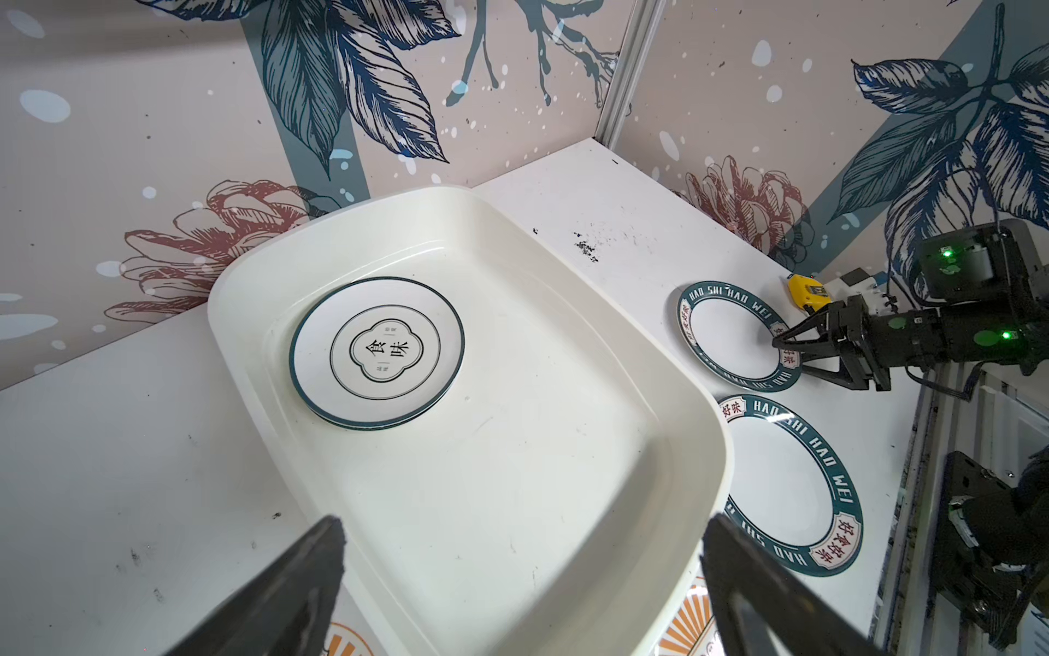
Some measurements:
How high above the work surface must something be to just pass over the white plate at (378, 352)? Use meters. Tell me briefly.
It reaches 0.029 m.
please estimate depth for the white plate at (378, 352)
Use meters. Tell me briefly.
0.407 m from the camera.
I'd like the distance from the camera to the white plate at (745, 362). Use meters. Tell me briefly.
0.517 m from the camera.
